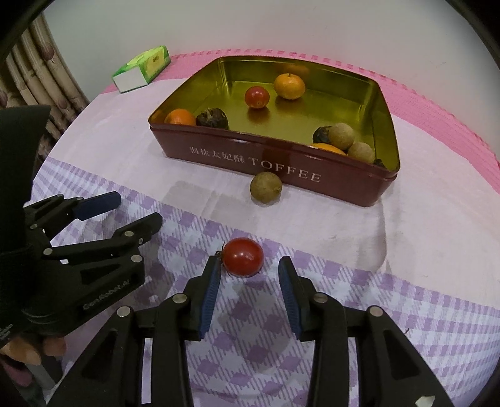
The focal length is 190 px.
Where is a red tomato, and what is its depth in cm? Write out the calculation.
Location: (243, 257)
Opposite edges: (242, 237), (242, 277)
Span in pixels = 277 - 237 = 40 px
Actual span: about 2.8 cm
Depth = focal length * actual span / span in pixels = 190 * 2.8 / 40 = 13.3 cm
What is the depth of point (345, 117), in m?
0.203
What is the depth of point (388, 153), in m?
0.135
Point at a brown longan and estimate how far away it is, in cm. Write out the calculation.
Location: (266, 187)
Opposite edges: (260, 202), (271, 172)
Span in pixels = sqrt((271 - 260)^2 + (202 - 172)^2) = 32 px
Actual span: about 2.6 cm
Depth = focal length * actual span / span in pixels = 190 * 2.6 / 32 = 15.4 cm
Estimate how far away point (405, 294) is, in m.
0.114
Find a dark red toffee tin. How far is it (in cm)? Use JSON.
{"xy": [281, 171], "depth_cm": 15.6}
